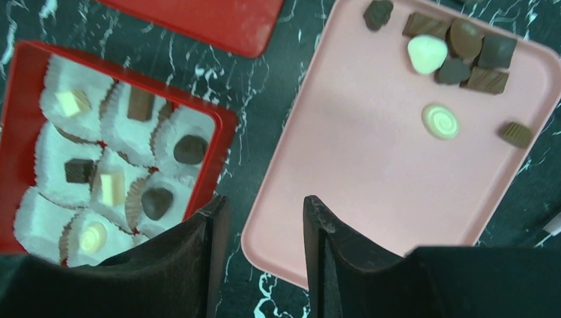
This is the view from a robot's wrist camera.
Along the viewing direction, how far away is the point at (x=392, y=138)? (Unit: meters)
Approximately 0.323 m
what depth is the point at (x=37, y=163) at
(Unit: meters)
Approximately 0.351 m
How far away does the point at (x=76, y=109) sit from the point where this was shot? (Unit: meters)
Approximately 0.332 m
How far into the scene is the point at (x=518, y=38), counting from the camera? (Unit: meters)
Approximately 0.286 m
